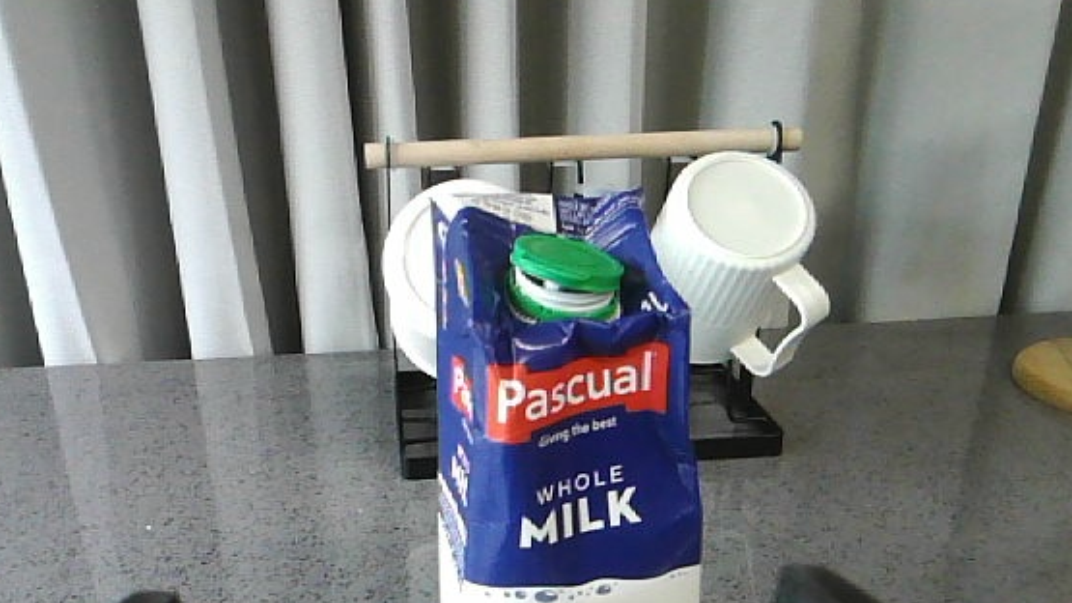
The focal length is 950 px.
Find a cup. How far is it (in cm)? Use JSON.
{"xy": [734, 227], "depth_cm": 48.2}
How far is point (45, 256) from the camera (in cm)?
67.2
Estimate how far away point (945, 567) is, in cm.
45.4
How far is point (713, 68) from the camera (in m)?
0.676
